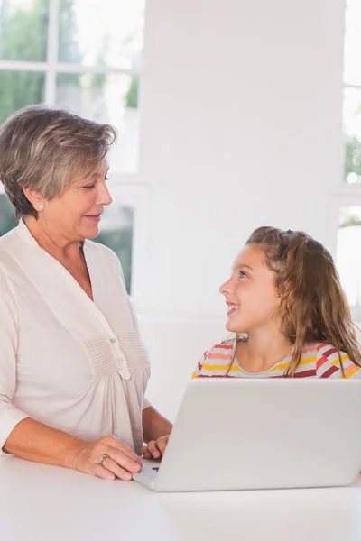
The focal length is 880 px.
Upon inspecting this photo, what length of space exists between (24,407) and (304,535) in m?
0.84

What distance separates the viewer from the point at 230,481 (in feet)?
5.22

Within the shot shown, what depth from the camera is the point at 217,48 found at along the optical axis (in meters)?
4.00

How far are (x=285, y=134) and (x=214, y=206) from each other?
0.47 m

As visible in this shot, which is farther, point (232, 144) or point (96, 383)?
point (232, 144)

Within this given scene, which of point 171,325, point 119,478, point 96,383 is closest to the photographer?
point 119,478

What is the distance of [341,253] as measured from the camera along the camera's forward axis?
166 inches

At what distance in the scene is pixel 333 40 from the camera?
409 centimetres

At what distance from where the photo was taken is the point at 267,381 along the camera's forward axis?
1459 millimetres

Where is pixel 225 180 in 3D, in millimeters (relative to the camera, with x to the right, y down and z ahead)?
(203, -409, 4027)

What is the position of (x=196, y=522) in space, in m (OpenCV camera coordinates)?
(0.03, 0.40, 1.42)

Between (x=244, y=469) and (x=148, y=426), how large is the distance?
0.71 m

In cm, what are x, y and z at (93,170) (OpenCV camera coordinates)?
(-21, -24, 215)

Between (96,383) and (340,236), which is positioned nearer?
(96,383)

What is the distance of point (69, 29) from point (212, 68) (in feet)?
2.27

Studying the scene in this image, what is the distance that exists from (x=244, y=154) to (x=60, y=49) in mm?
984

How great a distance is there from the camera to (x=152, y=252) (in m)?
4.03

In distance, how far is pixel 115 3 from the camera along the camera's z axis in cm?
411

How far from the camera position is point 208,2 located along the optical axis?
3977 mm

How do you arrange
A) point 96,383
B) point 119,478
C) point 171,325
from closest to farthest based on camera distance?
point 119,478 → point 96,383 → point 171,325

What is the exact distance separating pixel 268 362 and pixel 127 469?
0.65 m

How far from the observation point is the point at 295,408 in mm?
1500
